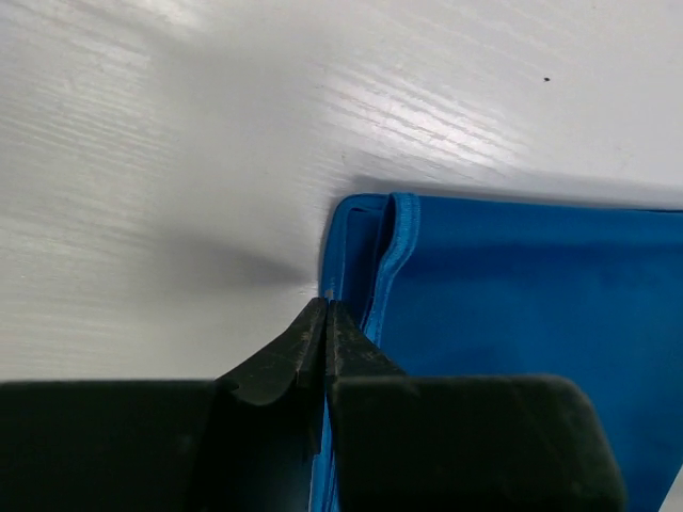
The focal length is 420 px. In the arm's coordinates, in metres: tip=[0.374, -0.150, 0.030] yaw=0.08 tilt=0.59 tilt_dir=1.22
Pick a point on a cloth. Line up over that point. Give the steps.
Cloth: at (465, 287)
Going straight down, the gripper lands at: (319, 290)
Error right in the picture ≈ 0.065 m
Error up in the picture ≈ -0.007 m
Picture right, in the arm's axes = (cos(yaw), sin(yaw)) = (cos(0.08), sin(0.08)) = (0.997, 0.080)
Picture up, in the arm's axes = (-sin(yaw), cos(yaw)) = (-0.080, 0.997)
Move = error right × picture right + error up × picture up = 0.065 × (0.997, 0.080) + (-0.007) × (-0.080, 0.997) = (0.065, -0.002) m
New position = tip + move = (0.374, -0.150) + (0.065, -0.002) = (0.439, -0.152) m
Length of the move = √(0.065² + (-0.002)²) = 0.065 m
Lined up before the move (within 0.02 m)? 0.065 ≥ 0.02, so no
